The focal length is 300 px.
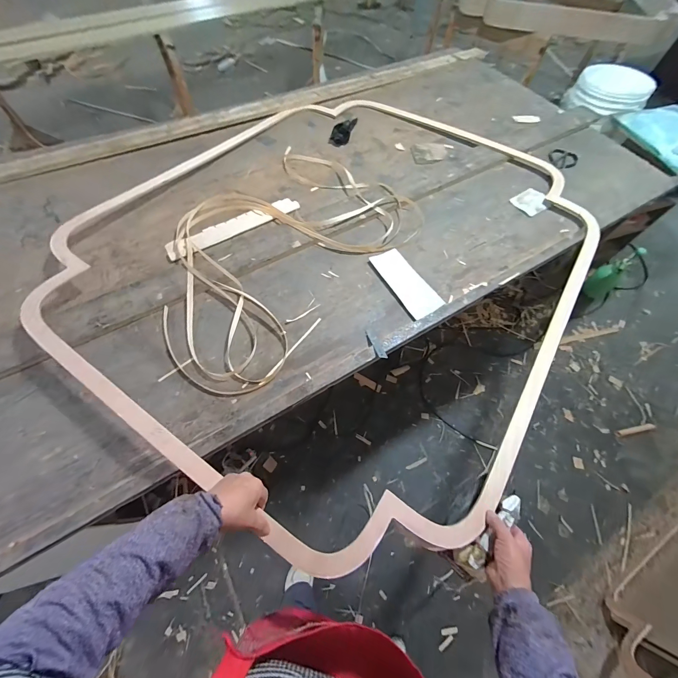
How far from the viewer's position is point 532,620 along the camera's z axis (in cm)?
41.2

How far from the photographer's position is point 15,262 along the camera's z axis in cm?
85.2

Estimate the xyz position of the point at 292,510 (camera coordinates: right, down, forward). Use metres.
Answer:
(-0.205, 0.758, 1.332)

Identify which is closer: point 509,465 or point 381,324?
point 509,465

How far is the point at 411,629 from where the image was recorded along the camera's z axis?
3.837 ft

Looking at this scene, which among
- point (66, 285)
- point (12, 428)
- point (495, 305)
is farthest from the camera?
point (495, 305)

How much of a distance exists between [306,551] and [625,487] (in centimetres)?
173.0

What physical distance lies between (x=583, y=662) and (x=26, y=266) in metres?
2.32

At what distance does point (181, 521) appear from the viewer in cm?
38.9

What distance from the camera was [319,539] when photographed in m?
1.27

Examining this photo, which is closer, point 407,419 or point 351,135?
point 351,135

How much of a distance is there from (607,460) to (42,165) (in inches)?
105.51

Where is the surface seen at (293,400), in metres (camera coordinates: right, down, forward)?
(-0.101, 0.136, 0.668)

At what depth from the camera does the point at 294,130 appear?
119.9 cm

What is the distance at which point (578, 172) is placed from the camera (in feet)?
4.07

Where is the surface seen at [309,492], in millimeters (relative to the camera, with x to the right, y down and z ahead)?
(-134, 698, 1371)

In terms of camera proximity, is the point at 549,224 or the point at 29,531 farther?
the point at 549,224

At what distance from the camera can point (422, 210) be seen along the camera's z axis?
38.82 inches

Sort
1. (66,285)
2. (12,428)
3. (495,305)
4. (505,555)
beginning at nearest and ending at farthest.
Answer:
(505,555)
(12,428)
(66,285)
(495,305)

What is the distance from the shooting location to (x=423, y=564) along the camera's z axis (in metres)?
1.25

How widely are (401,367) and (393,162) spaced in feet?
3.21

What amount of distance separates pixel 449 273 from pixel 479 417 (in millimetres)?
954

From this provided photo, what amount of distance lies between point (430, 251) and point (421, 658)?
1.48m
